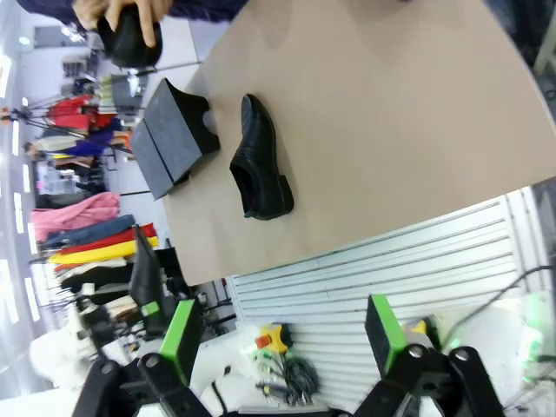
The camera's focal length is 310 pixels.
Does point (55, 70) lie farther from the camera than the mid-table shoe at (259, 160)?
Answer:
Yes
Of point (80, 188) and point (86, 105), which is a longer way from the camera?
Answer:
point (80, 188)
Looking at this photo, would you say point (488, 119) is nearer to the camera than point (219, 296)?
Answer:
Yes
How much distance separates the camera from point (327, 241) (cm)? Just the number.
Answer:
58
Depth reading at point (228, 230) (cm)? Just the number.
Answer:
85
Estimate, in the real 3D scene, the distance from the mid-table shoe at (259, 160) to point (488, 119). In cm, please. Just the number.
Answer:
41
